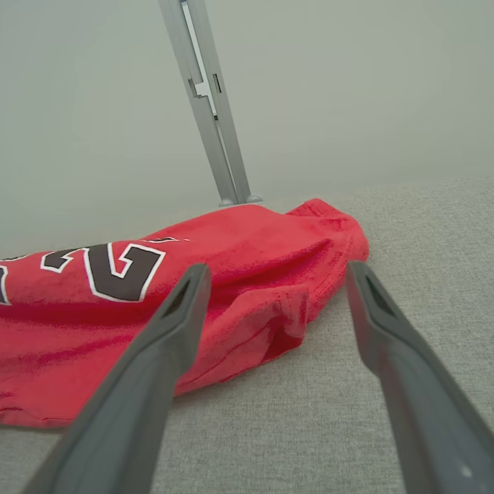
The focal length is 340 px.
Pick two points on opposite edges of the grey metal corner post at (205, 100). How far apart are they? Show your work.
True span ≈ 7.6 cm
Edges: (191, 105), (226, 95)
Span in the image = √((226 − 191)² + (105 − 95)²) = 36 px
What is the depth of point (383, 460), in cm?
15.9
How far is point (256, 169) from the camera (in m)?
0.743
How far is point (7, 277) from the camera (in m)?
0.220
